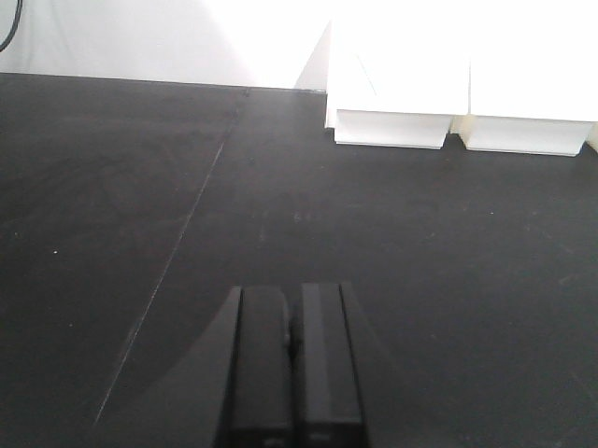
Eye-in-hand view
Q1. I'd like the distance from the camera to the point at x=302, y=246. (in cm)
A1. 38.8 cm or so.

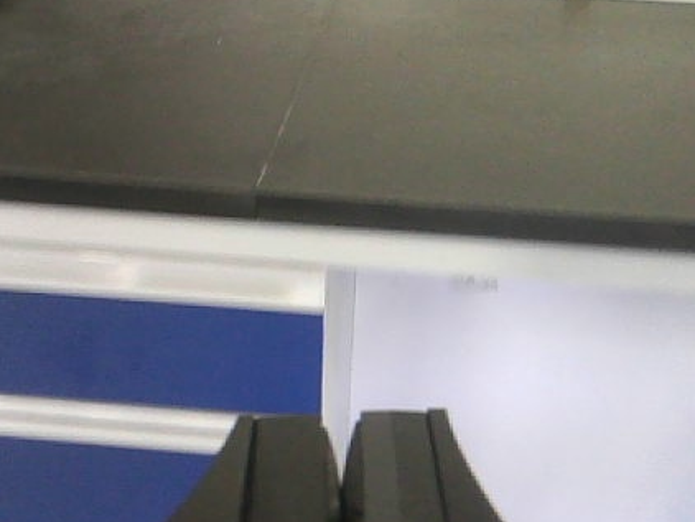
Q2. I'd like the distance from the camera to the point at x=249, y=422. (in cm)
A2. 11.2 cm or so.

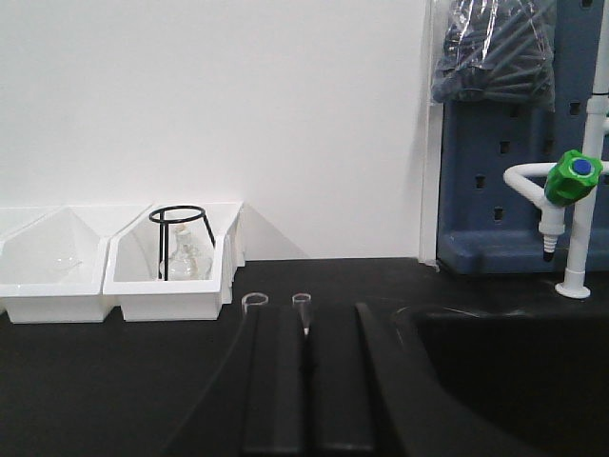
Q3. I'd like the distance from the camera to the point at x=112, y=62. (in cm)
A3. 75.5 cm or so.

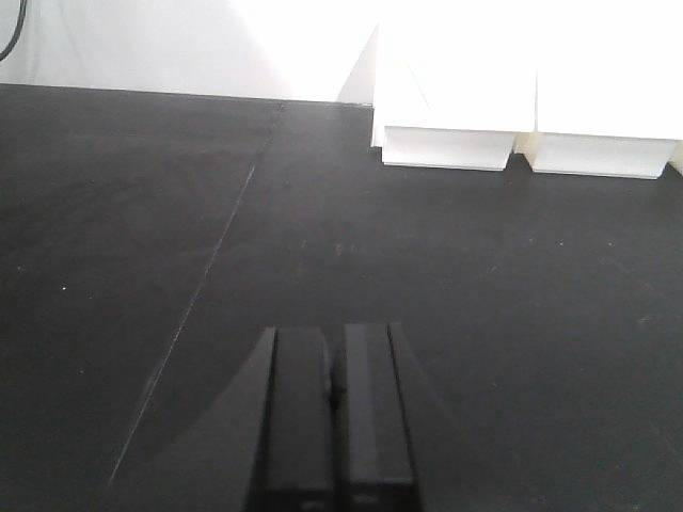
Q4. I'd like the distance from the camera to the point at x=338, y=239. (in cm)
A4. 43.6 cm or so.

